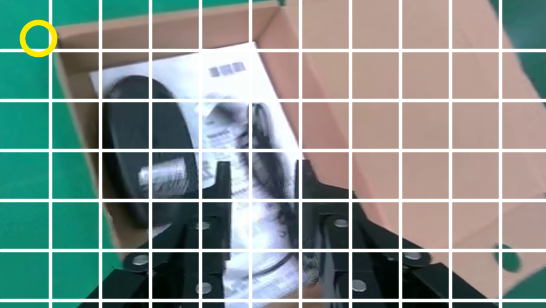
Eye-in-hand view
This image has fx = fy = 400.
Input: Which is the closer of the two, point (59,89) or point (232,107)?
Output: Point (59,89), by the look of it.
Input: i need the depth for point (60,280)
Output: The depth is 0.236 m.
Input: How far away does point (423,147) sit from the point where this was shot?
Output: Roughly 0.330 m.
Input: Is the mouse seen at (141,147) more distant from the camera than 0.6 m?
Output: Nope.
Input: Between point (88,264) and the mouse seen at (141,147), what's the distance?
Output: They're about 0.084 m apart.
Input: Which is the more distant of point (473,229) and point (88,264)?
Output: Point (473,229) is more distant.
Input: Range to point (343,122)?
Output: Looks like 0.314 m.
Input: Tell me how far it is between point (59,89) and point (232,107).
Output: It comes to 0.133 m.
